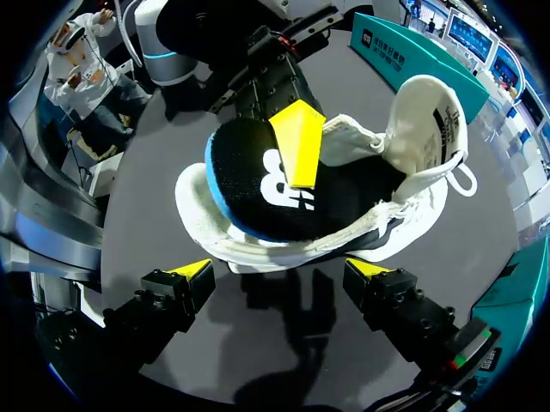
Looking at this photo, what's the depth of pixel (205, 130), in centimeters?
Approx. 27 centimeters
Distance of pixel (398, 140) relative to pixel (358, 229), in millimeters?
Approx. 71 millimeters
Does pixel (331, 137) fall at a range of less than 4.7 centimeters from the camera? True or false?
False
